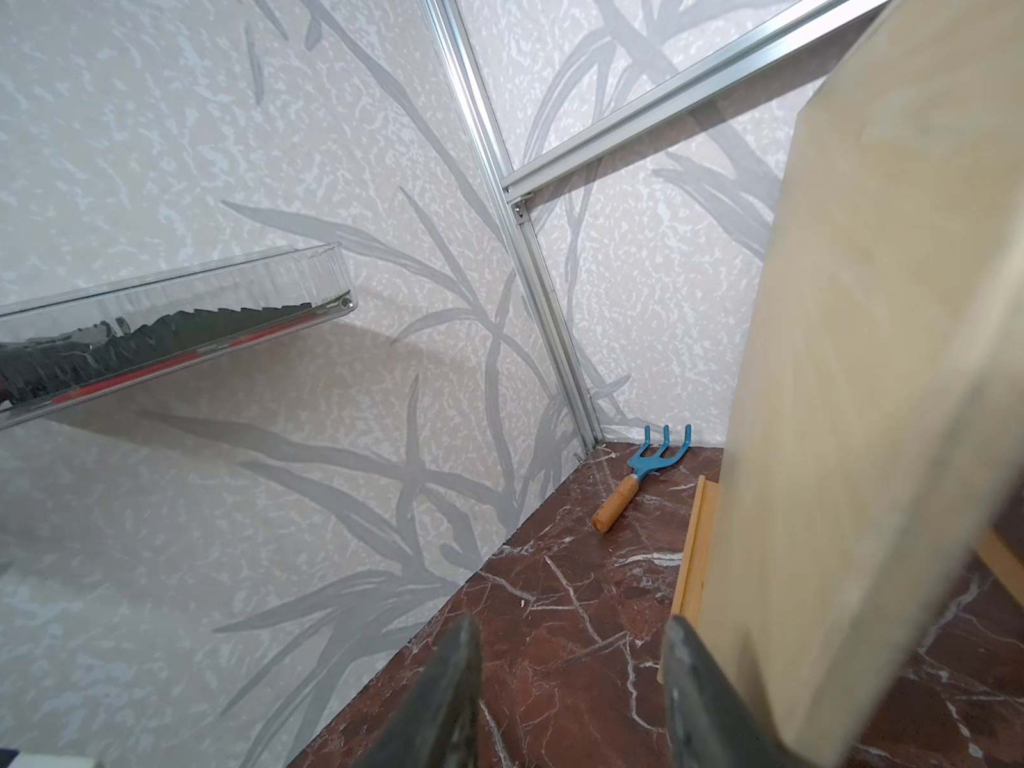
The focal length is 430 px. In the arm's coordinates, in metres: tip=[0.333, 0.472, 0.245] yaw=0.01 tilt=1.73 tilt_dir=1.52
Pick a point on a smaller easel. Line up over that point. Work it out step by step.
Smaller easel: pixel (1006, 566)
Going straight down, the gripper lands: below the image
Error right in the image ~ 0.232 m
Error up in the image ~ 0.176 m
Image right, in the arm's axes = (cos(yaw), sin(yaw)) = (cos(0.01), sin(0.01)) = (1.000, 0.010)
Image up, in the arm's axes = (-sin(yaw), cos(yaw)) = (-0.010, 1.000)
Move = error right * image right + error up * image up = 0.232 * (1.000, 0.010) + 0.176 * (-0.010, 1.000) = (0.230, 0.178) m
Target = tip + move = (0.333, 0.472) + (0.230, 0.178) = (0.563, 0.650) m
Length of the move = sqrt(0.230**2 + 0.178**2) = 0.291 m
Already lined up (within 0.02 m)? 0.291 >= 0.02, so no
